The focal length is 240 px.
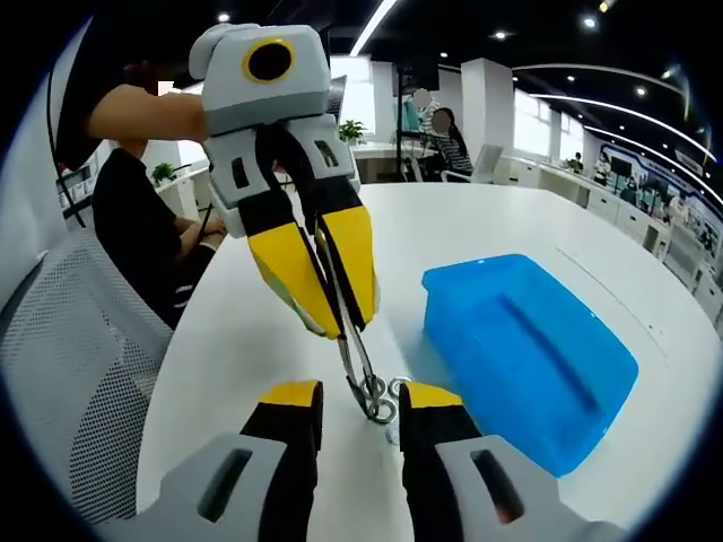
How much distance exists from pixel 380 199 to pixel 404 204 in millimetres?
65

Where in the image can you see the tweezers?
(351,340)

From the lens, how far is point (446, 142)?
184.6 centimetres

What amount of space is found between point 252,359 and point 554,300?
264mm

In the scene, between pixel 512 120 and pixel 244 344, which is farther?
pixel 512 120

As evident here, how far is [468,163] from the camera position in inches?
73.77

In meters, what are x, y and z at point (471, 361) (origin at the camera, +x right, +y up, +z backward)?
(0.067, -0.054, -0.130)

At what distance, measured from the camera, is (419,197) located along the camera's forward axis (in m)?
0.539

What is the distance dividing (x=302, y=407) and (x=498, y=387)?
0.101m

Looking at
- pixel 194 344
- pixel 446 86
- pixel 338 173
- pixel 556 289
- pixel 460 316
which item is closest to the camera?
pixel 338 173

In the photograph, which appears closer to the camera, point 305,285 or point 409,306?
point 305,285

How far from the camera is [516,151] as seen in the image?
3576 millimetres

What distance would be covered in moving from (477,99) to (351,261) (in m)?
4.491

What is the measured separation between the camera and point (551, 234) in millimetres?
375

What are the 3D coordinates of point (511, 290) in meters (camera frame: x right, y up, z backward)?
(0.150, -0.015, -0.208)

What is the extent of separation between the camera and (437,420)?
0.070m

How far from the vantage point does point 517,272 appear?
19.8cm

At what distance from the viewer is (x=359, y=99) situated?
10.877ft
